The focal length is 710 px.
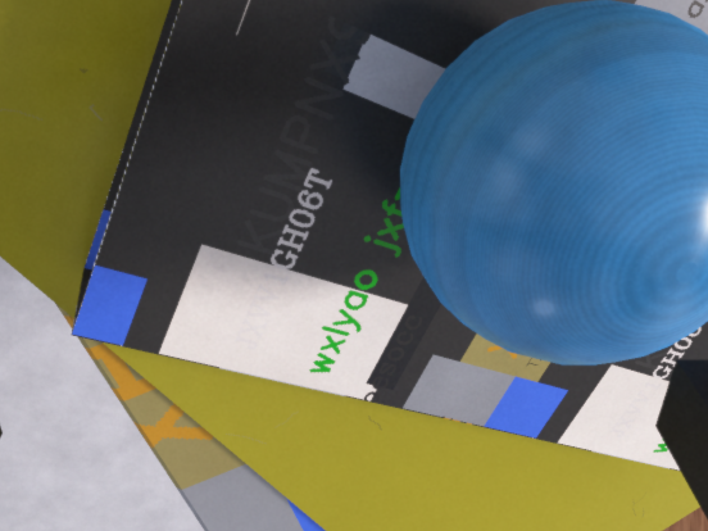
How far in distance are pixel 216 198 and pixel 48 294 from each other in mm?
66

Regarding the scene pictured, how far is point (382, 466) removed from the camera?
0.25 metres

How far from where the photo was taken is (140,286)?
0.523ft

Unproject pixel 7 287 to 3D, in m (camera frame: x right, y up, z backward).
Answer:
(-0.468, -0.030, -0.949)

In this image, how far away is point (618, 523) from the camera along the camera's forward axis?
0.983 feet

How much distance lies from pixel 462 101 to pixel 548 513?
0.22 m

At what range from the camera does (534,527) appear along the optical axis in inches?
11.30

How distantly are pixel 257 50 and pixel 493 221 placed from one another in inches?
2.48

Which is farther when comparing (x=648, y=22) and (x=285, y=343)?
(x=285, y=343)

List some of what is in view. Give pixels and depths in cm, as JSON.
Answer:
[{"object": "ball", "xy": [586, 182], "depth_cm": 10.3}, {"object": "book", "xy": [311, 200], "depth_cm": 16.0}]

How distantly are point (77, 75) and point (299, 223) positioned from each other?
6.3cm

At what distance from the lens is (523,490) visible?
0.900ft

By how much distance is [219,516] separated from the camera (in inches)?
9.67

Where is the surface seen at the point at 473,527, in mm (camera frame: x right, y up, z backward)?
(48, -104, -278)

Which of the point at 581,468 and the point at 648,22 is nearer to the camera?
the point at 648,22

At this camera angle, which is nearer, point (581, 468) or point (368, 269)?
point (368, 269)

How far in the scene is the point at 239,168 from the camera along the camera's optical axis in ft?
0.50

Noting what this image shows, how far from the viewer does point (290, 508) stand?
0.25m
